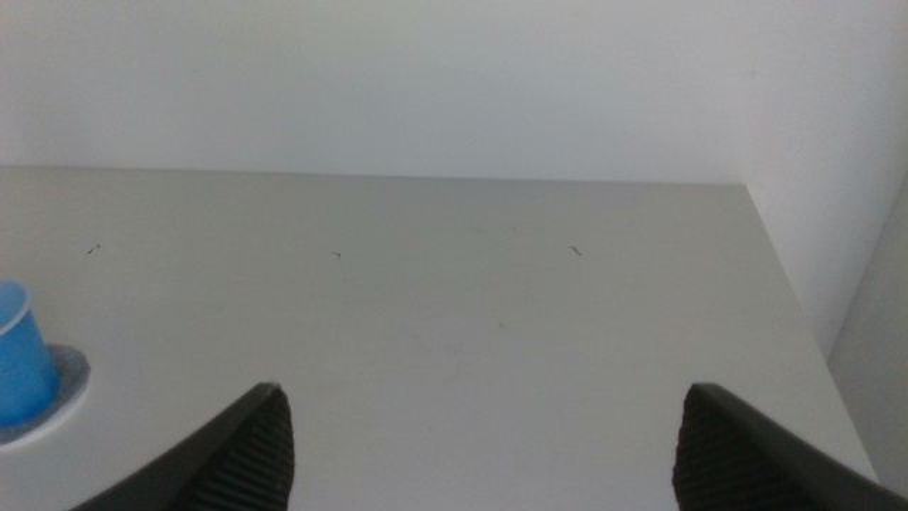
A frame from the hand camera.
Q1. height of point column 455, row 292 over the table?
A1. Its height is 0 mm.

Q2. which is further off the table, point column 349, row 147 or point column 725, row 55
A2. Point column 725, row 55 is higher.

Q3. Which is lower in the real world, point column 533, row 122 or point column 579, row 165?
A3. Point column 579, row 165 is lower.

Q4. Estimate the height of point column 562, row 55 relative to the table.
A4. It's 138 mm up.

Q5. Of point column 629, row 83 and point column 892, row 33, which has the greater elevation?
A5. Point column 892, row 33 is higher.

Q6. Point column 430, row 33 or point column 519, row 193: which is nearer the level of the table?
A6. Point column 519, row 193 is lower.

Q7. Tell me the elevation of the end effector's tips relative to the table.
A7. The drop is 244 mm.

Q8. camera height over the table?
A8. It's 340 mm up.

